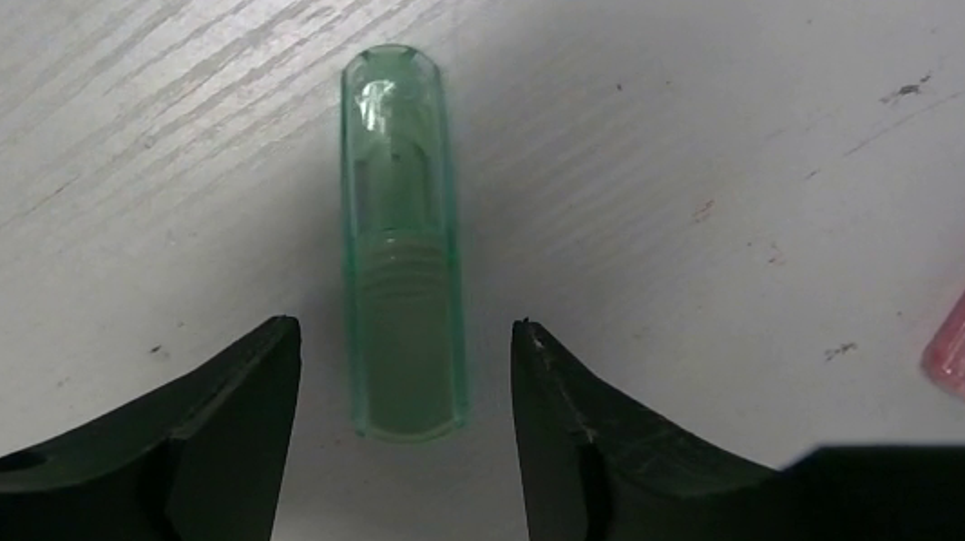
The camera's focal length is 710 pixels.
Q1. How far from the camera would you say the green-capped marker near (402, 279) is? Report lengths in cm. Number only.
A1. 15.2

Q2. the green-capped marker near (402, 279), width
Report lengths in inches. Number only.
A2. 1.0

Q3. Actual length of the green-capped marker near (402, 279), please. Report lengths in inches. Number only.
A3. 3.4

